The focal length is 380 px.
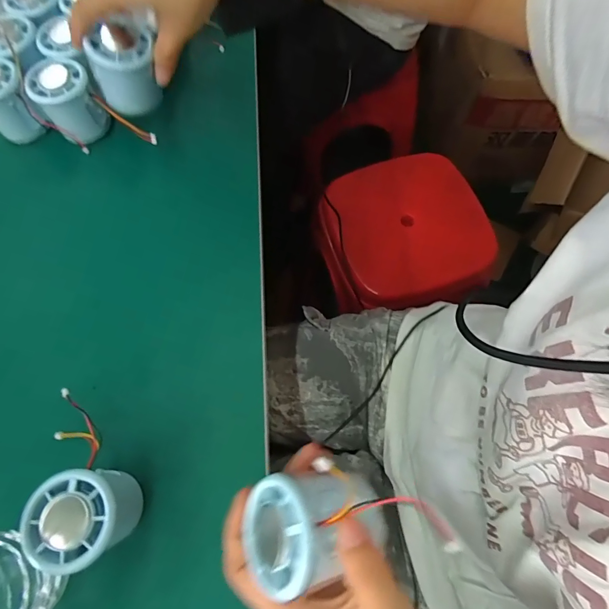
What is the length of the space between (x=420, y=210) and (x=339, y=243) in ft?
0.535

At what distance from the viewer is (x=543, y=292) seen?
0.276 metres

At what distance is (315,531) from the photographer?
0.619 ft

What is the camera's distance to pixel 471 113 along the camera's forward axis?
37.74 inches

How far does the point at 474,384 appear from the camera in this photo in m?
0.366

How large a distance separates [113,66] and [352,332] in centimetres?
36.9

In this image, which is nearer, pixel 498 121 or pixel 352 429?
pixel 352 429

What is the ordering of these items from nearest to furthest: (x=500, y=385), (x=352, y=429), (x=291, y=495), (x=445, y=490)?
(x=291, y=495) < (x=500, y=385) < (x=445, y=490) < (x=352, y=429)

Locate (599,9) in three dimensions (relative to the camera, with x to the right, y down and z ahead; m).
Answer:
(0.157, -0.157, 0.202)

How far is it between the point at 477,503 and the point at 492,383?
11.3cm

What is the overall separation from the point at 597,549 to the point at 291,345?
1.106ft

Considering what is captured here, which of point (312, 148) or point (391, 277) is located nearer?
point (391, 277)

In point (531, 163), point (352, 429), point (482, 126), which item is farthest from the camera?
point (531, 163)

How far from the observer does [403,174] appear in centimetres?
70.5

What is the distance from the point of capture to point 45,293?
39.2 centimetres

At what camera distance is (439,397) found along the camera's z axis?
1.294 feet

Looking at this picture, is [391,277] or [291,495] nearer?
[291,495]

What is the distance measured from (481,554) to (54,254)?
518 mm

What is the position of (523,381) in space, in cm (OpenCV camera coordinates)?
(15.4, 5.4, 26.6)

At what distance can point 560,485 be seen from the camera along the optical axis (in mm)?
262

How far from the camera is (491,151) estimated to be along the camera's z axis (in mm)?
1070

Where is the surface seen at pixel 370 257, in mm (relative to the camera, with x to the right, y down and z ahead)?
(114, -82, 653)

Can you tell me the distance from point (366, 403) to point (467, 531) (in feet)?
0.531
